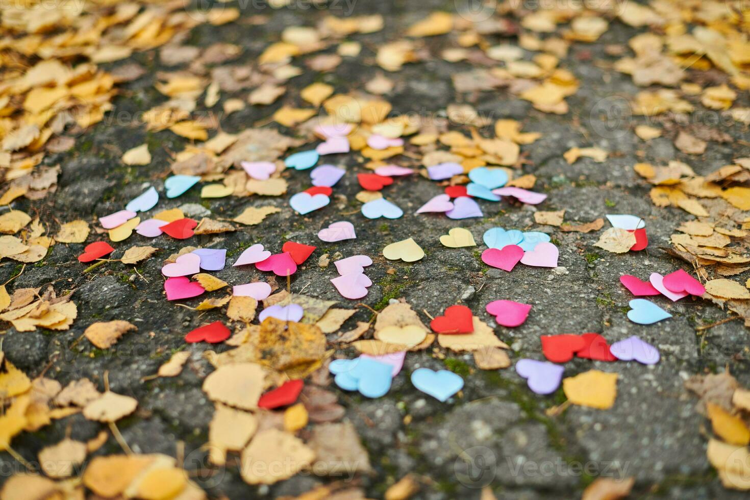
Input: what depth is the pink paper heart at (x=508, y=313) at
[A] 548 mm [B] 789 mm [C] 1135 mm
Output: [A] 548 mm
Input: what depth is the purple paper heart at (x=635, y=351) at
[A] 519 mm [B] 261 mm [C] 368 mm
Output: [A] 519 mm
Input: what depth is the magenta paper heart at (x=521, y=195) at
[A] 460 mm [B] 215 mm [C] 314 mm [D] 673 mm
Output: [D] 673 mm
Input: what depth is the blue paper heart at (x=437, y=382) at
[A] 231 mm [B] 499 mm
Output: [B] 499 mm
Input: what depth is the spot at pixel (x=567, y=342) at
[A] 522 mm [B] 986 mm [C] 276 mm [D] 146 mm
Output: [A] 522 mm
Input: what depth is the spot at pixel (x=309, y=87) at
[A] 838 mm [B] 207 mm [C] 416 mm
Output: [A] 838 mm
